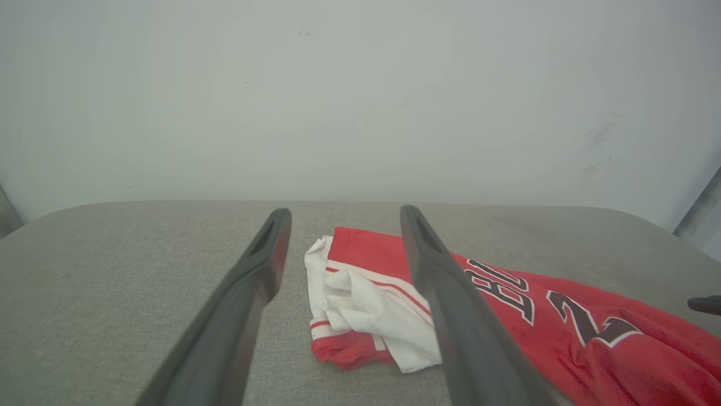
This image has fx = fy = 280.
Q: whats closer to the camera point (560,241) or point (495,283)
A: point (495,283)
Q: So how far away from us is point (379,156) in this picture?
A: ~630 mm
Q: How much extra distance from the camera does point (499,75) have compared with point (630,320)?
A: ~355 mm
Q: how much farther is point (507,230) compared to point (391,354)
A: ~215 mm
